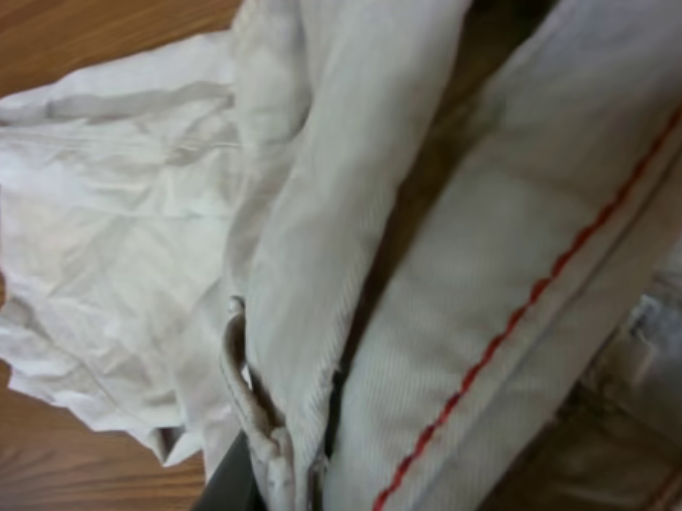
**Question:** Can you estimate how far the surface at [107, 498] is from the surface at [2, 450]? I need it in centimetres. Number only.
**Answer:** 14.4

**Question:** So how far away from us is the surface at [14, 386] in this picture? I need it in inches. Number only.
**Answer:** 17.0

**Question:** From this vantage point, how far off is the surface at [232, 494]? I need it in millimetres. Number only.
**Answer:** 60

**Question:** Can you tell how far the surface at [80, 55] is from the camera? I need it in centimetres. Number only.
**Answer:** 34.5

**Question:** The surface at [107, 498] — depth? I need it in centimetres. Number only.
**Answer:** 43.5

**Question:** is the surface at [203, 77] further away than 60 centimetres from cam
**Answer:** nope

